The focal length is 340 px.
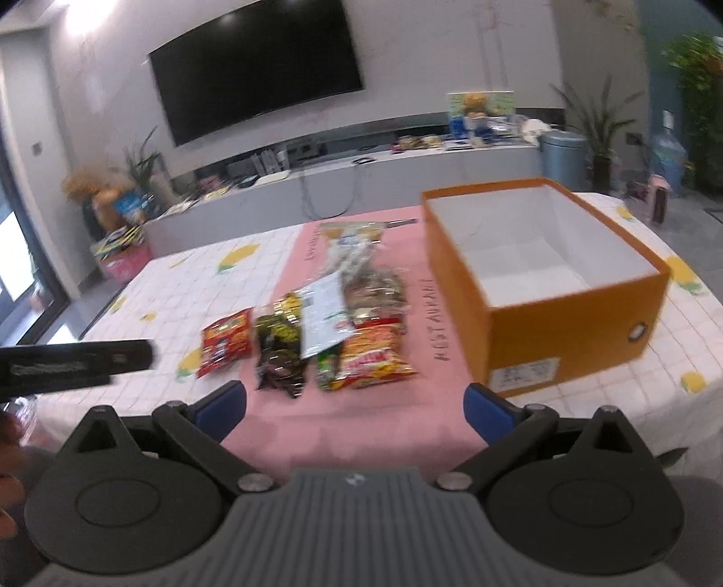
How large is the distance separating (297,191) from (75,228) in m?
1.874

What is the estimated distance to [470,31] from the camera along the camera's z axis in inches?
50.13

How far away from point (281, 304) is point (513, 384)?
317 millimetres

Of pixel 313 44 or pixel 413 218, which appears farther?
pixel 313 44

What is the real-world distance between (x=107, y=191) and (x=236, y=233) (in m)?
1.187

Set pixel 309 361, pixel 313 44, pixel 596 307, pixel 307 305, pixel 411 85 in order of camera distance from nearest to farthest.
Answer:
1. pixel 596 307
2. pixel 309 361
3. pixel 307 305
4. pixel 313 44
5. pixel 411 85

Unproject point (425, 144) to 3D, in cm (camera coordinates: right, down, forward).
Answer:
(37.5, -86.6, 166.7)

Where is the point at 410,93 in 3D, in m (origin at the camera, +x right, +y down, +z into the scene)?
(0.284, -1.120, 1.531)

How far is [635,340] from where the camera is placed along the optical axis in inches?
9.97

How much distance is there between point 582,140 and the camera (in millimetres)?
1204

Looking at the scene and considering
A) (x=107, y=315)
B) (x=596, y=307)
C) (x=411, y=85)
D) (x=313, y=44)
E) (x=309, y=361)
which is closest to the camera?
(x=596, y=307)

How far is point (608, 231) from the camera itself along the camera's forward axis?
30.0 centimetres

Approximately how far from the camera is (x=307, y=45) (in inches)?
52.72

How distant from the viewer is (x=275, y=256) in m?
0.696

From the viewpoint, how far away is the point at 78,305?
6.327ft

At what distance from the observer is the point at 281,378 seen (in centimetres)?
36.6

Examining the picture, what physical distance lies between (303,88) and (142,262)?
1.441 m

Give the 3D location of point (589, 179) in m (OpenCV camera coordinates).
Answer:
(1.109, -0.596, 1.259)

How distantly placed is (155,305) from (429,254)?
1.860 ft

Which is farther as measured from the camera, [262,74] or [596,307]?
[262,74]

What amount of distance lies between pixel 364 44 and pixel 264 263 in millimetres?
1468

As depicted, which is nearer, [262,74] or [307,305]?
[307,305]

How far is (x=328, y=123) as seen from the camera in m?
1.666
